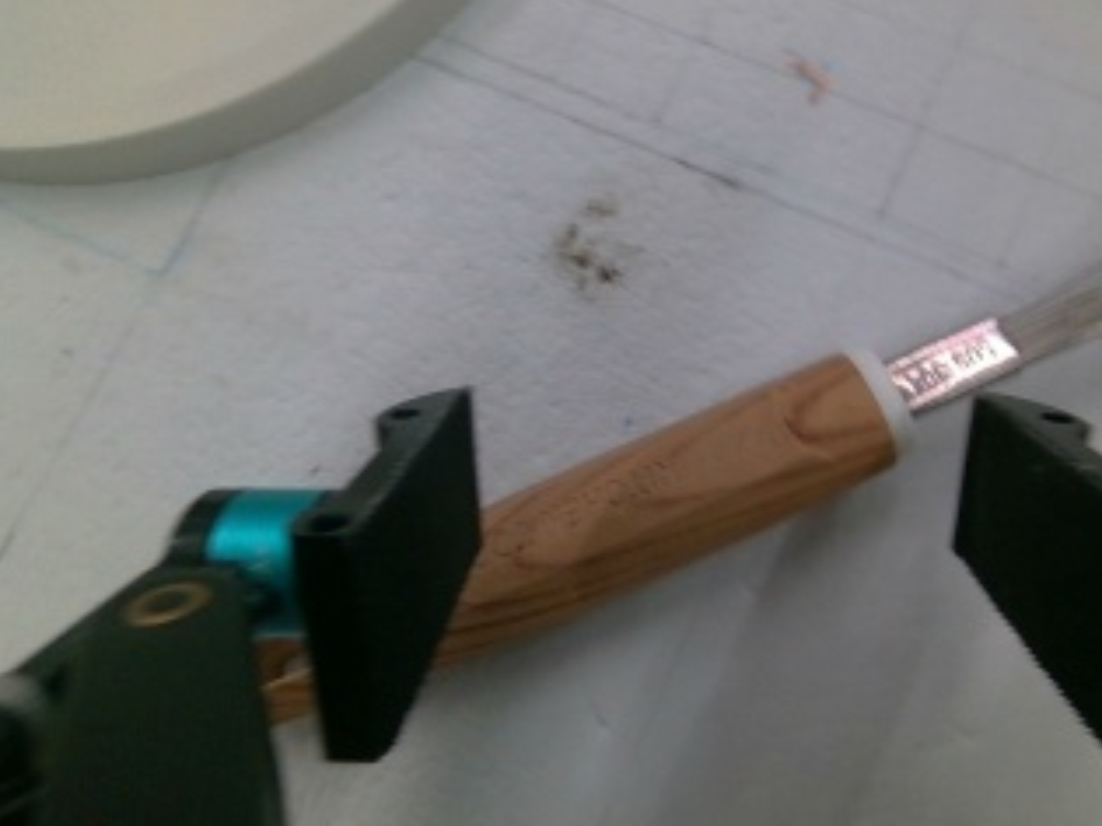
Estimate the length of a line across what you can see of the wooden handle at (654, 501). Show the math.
True size ≈ 2.1 cm
Opposite edges: (629, 445), (682, 563)
Size in pixels = √((682 − 629)² + (563 − 445)²) = 129 px
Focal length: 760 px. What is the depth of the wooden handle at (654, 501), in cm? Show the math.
Depth = focal length × true size ÷ size in pixels = 760 × 2.1 ÷ 129 = 12.4 cm
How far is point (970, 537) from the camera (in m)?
0.101
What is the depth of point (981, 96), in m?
0.149
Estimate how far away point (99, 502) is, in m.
0.141
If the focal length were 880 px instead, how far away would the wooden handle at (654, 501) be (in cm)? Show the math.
Depth = focal length × true size ÷ size in pixels = 880 × 2.1 ÷ 129 = 14.3 cm
